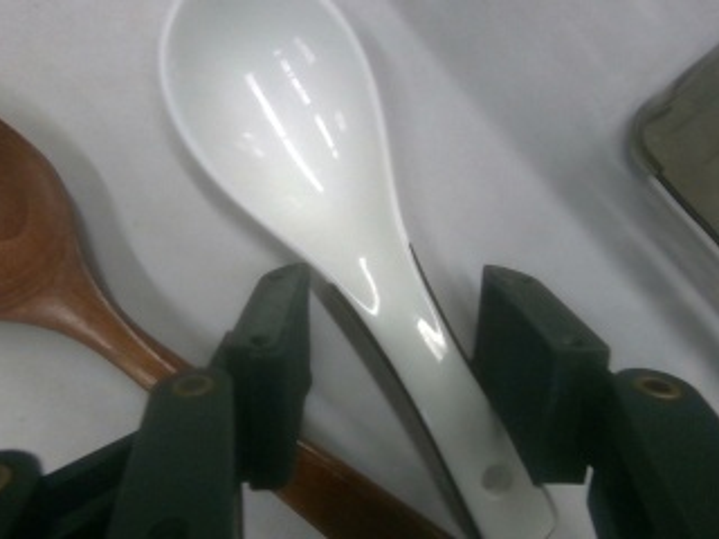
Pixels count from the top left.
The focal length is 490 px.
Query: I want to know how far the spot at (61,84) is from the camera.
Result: About 4.6 inches.
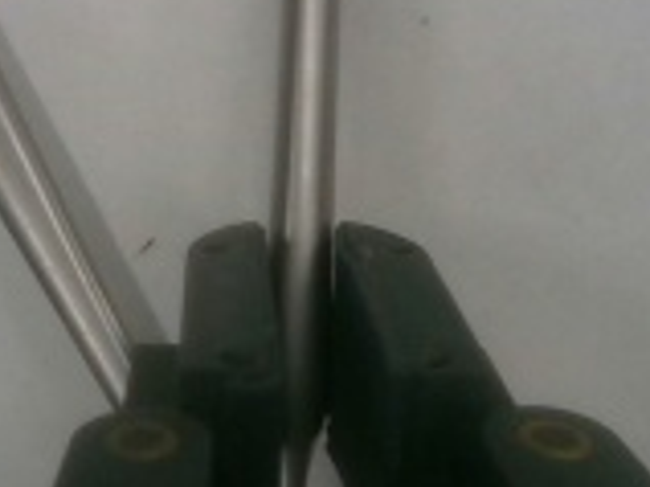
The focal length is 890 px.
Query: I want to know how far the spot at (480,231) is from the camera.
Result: About 4.9 inches.
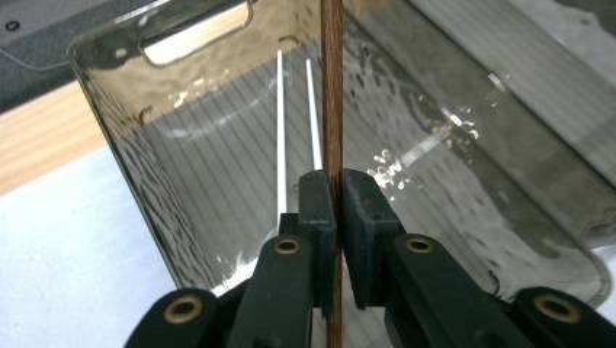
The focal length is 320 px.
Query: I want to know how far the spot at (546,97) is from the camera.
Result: About 9.8 inches.
